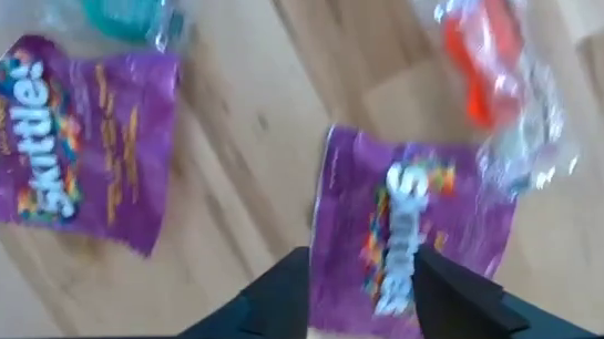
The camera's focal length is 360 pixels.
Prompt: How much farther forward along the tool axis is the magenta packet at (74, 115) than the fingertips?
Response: 3.5 cm

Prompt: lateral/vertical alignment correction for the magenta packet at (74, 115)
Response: Left by 10.2 cm, up by 3.9 cm

